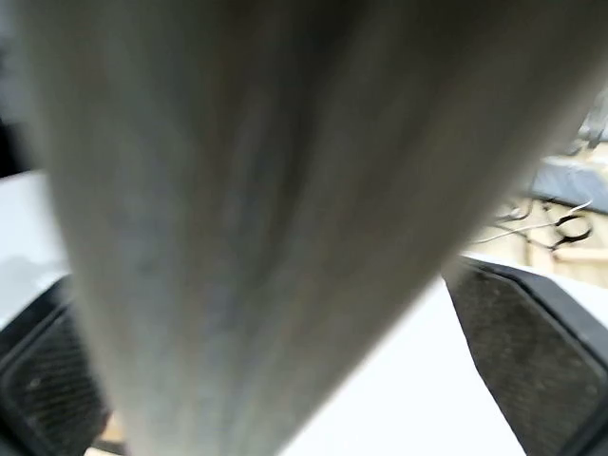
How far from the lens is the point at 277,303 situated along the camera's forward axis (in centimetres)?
5.1

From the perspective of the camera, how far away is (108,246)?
0.149ft

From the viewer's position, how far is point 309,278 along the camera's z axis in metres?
0.048

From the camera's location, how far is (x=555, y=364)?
0.174ft

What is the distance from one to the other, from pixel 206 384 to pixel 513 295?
67 mm

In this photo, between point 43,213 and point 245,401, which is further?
point 43,213

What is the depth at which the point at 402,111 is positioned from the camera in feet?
0.112

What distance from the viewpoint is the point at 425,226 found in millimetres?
44

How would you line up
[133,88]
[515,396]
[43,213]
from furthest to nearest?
[43,213] → [515,396] → [133,88]

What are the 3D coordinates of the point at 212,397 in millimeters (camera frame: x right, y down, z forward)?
(-19, 32, 61)

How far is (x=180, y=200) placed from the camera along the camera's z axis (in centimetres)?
4.2

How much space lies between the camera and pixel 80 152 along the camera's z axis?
3.8cm

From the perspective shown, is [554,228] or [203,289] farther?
[554,228]

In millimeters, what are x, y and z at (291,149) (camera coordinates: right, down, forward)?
(-2, -12, 38)

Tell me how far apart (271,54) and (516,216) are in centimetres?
62.0

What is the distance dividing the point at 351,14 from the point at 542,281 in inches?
2.68

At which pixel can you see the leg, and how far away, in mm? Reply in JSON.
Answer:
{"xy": [246, 209], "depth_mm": 42}
